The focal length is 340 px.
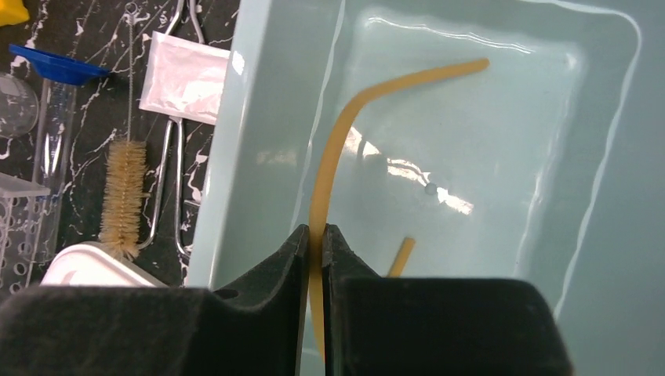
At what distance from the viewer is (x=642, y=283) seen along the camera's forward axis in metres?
0.17

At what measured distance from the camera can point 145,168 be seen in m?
0.27

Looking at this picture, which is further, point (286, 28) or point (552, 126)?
point (552, 126)

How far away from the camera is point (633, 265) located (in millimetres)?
174

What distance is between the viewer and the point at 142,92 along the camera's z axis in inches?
10.10

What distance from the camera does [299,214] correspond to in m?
0.23

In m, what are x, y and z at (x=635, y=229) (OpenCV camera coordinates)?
(0.159, 0.020, 0.177)

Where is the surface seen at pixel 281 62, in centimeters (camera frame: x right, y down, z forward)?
(-2.2, -5.5, 14.4)

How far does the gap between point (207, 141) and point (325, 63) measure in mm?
117

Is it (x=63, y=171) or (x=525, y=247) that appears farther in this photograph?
(x=63, y=171)

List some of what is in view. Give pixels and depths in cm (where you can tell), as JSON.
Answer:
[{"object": "teal bin", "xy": [251, 117], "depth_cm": 12.5}, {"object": "amber tubing", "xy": [337, 149]}, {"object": "metal forceps", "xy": [177, 157], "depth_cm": 27.3}]

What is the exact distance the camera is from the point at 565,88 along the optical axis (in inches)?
9.35

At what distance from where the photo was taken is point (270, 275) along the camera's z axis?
87 millimetres

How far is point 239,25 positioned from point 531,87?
21.4cm

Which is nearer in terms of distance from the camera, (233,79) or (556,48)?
(233,79)

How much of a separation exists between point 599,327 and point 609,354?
0.01 metres

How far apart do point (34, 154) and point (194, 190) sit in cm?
14.7

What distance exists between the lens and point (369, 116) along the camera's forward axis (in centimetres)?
25.4
